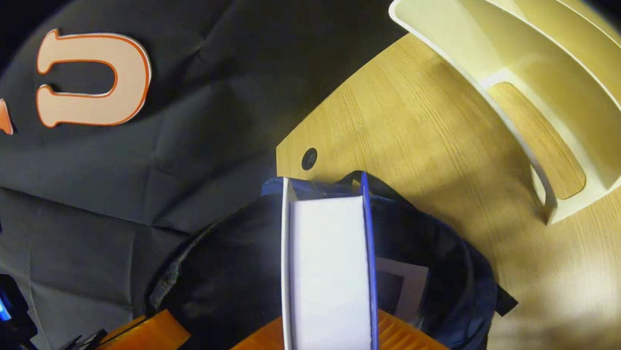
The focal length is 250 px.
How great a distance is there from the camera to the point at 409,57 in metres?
0.395

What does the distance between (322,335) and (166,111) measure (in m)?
0.525

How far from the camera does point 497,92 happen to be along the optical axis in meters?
0.258

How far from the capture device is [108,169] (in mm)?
482

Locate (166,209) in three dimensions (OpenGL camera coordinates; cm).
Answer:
(-41.9, -9.4, -63.4)

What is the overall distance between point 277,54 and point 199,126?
0.252m

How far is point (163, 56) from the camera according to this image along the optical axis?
328 millimetres

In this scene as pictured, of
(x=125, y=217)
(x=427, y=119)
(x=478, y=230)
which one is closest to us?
(x=478, y=230)

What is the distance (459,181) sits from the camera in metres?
0.284

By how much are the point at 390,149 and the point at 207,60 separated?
36.2 centimetres

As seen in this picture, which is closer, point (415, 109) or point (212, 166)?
point (415, 109)

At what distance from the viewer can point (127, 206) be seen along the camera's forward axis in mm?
562

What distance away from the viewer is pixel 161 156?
0.549m

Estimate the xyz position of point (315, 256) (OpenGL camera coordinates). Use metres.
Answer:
(0.002, -0.039, -0.101)

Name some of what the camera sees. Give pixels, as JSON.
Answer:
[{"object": "white-bordered book", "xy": [401, 288]}, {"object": "cream bookshelf", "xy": [542, 77]}, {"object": "open bag", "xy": [451, 266]}]

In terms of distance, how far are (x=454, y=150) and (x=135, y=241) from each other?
2.782 ft

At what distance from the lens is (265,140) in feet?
2.243

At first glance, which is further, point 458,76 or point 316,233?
point 458,76
